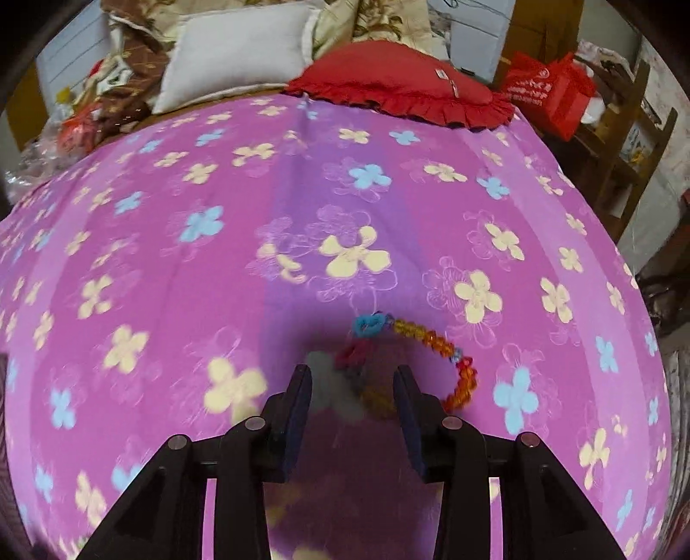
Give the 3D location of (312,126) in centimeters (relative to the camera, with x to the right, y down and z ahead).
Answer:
(-4.3, -21.8, 26.9)

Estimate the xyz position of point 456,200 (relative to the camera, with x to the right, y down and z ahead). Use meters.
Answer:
(0.099, -0.095, 0.215)

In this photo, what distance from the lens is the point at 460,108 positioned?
0.944ft

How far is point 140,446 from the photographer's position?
105mm

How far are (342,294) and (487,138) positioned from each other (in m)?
0.346

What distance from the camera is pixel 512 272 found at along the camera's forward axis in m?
0.182

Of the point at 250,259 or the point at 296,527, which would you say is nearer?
the point at 296,527

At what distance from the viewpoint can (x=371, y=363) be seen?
0.143 m

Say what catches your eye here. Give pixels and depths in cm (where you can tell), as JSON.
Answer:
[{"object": "bed", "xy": [302, 224], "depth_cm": 18.7}, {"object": "wooden chair", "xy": [625, 142]}, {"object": "red bag", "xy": [547, 93]}, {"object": "red frilled cushion", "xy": [400, 90], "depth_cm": 29.1}, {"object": "pale pillow", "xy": [233, 47]}]

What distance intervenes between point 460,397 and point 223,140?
0.351 meters

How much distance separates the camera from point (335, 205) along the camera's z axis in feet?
0.653

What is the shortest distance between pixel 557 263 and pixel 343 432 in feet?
0.781

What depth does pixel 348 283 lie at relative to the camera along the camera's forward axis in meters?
0.165

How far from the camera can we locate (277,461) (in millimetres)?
67

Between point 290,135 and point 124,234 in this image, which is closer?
point 124,234

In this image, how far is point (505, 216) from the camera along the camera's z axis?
0.214m

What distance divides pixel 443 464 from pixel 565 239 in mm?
286

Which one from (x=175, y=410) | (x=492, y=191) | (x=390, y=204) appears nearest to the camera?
(x=175, y=410)
